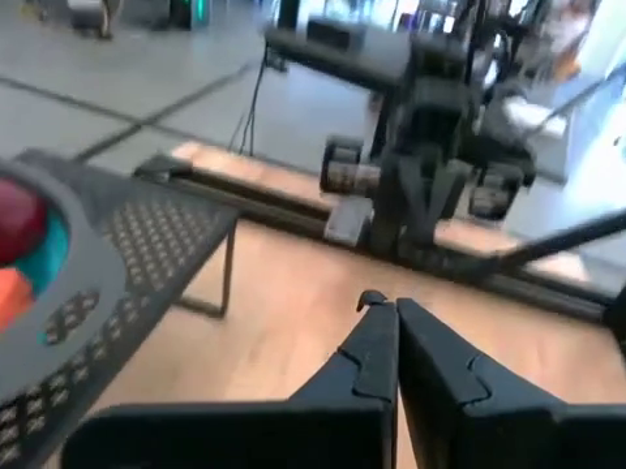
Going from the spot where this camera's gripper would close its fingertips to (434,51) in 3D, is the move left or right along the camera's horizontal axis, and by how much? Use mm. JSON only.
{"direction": "right", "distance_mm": 93}

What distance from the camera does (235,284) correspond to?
52.1cm

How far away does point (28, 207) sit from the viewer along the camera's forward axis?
240 millimetres

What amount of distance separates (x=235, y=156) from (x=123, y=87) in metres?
2.748

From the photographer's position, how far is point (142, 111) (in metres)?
2.845

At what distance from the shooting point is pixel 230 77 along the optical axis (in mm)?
3662

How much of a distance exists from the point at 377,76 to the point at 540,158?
395mm

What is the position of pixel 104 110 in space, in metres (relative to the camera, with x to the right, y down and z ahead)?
(-1.292, -0.780, 2.767)

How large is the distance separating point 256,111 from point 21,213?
10.215ft

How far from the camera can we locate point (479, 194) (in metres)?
0.385

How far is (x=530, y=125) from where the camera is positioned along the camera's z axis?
3.361 feet

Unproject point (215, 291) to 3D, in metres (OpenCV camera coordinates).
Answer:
(-0.112, 0.066, 0.506)

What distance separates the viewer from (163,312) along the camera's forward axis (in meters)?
0.303

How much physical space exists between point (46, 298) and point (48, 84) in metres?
3.328

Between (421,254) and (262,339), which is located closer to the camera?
(262,339)

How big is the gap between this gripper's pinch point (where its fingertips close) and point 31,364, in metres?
0.137

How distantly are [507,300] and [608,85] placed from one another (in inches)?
196.26

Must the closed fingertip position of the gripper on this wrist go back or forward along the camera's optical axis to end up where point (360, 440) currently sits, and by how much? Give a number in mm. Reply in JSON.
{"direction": "back", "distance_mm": 72}

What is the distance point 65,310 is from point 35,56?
3.821m

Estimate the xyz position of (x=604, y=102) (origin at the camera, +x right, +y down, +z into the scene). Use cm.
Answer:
(321.4, -146.5, 435.1)

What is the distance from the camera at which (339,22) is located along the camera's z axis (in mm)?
952

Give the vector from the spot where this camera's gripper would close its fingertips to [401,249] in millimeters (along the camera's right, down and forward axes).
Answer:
(107, 1, 491)

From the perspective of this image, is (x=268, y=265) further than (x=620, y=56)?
No

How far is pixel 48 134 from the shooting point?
2.418 m

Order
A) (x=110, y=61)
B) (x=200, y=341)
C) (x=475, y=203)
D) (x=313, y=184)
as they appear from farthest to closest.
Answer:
(x=110, y=61) > (x=313, y=184) > (x=200, y=341) > (x=475, y=203)

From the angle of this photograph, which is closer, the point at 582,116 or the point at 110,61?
the point at 110,61

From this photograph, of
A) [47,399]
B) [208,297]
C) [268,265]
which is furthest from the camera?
[268,265]
